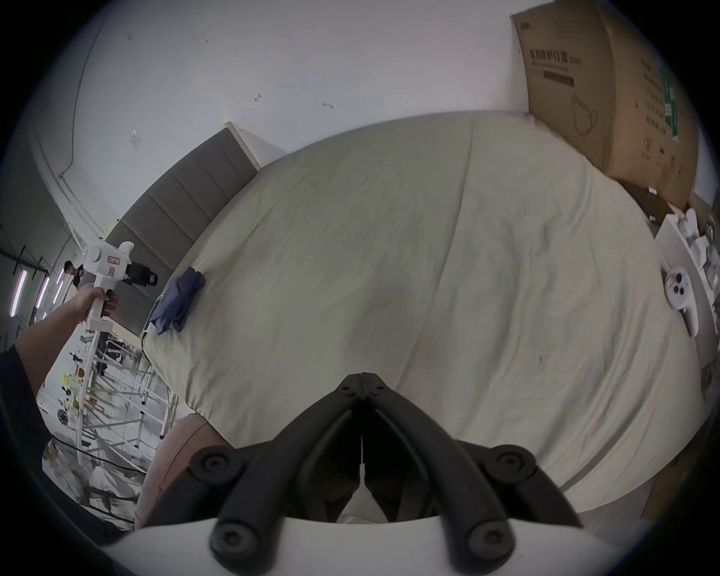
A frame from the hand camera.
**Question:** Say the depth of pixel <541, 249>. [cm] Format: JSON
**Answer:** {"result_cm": 21.2}

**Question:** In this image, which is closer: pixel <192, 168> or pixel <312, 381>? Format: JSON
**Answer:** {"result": "pixel <312, 381>"}

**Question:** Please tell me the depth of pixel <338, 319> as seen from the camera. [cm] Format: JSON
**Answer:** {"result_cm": 26.5}

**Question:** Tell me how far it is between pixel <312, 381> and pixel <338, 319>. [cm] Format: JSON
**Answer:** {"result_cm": 8.3}

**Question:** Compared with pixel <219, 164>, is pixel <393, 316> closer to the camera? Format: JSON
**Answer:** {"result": true}

